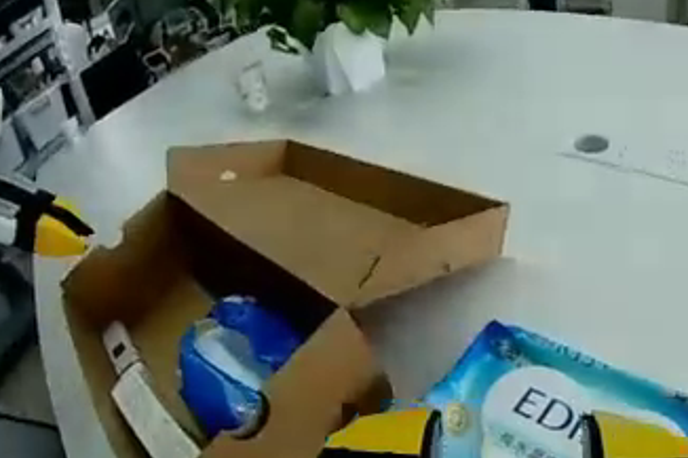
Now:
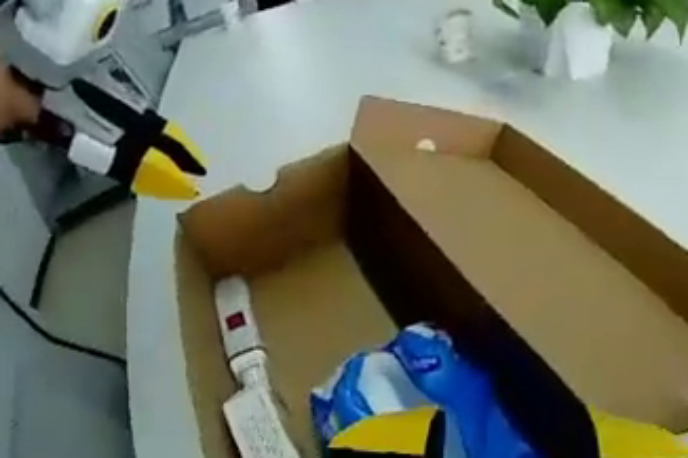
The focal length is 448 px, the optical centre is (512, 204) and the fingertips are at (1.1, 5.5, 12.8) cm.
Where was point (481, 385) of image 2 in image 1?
[274, 317]
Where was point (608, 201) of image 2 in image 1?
[372, 170]
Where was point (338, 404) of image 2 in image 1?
[183, 360]
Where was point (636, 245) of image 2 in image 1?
[393, 193]
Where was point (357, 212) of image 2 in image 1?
[192, 247]
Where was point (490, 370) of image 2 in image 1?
[282, 307]
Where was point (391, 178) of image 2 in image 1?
[202, 205]
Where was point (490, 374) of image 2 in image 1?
[282, 310]
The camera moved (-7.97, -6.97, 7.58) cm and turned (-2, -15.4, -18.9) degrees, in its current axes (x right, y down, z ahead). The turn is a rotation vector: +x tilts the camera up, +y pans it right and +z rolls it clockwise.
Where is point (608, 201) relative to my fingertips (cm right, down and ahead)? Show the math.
Same point in image 1: (372, 170)
Lens distortion: too large to triangulate
Depth ≈ 33.9 cm
Right of the camera ≈ 7.4 cm
Down from the camera ≈ -0.3 cm
From the fingertips = (right, down, depth) - fingertips = (7.4, -0.3, 33.9) - (1.1, 5.5, 12.8) = (6.3, -5.8, 21.1) cm
Between the fingers? no
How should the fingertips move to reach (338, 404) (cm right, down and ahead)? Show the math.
Same point in image 1: (183, 360)
Lens distortion: too large to triangulate
Depth ≈ 19.0 cm
Right of the camera ≈ -8.4 cm
Down from the camera ≈ 9.7 cm
From the fingertips = (right, down, depth) - fingertips = (-8.4, 9.7, 19.0) - (1.1, 5.5, 12.8) = (-9.5, 4.2, 6.2) cm
Between the fingers? no
